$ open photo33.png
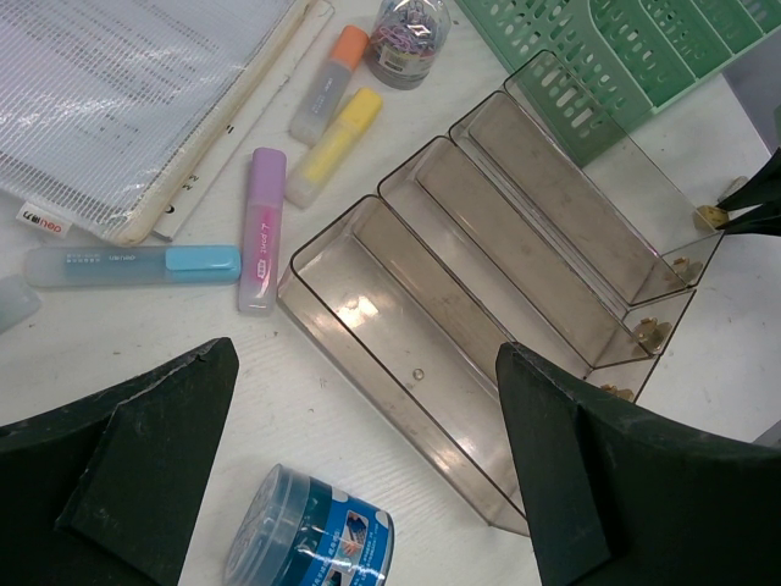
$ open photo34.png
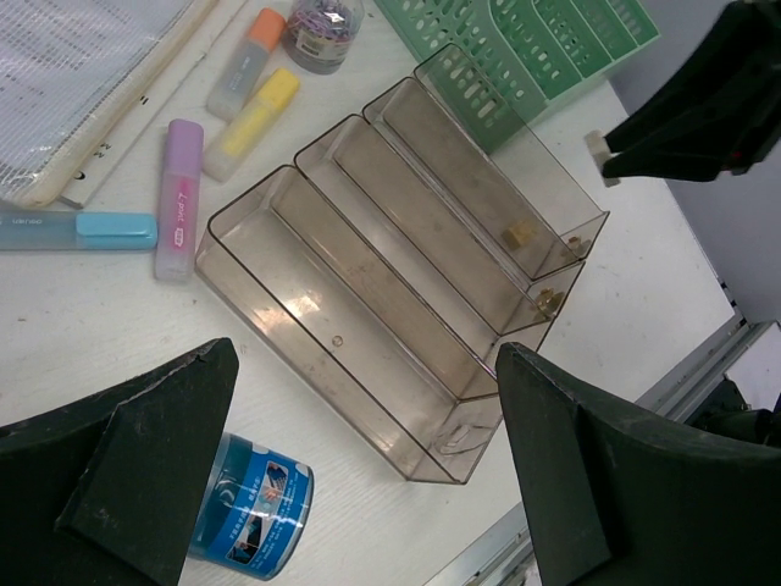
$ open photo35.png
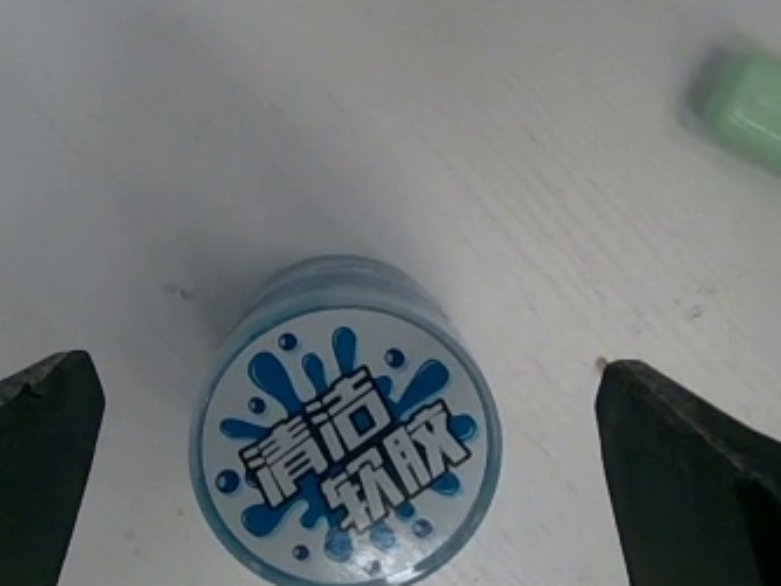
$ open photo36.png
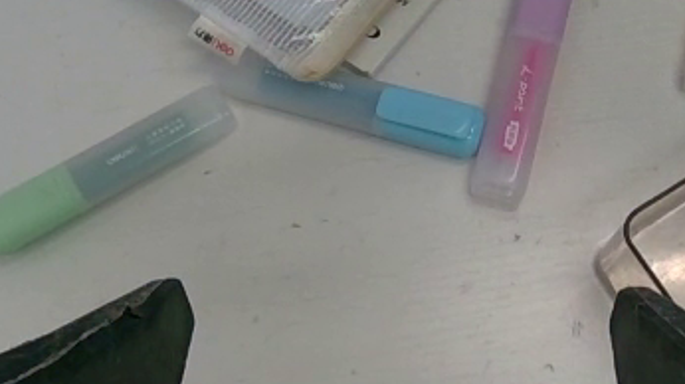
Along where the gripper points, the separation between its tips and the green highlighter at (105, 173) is 14 centimeters.
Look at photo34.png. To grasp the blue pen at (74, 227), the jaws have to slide left.
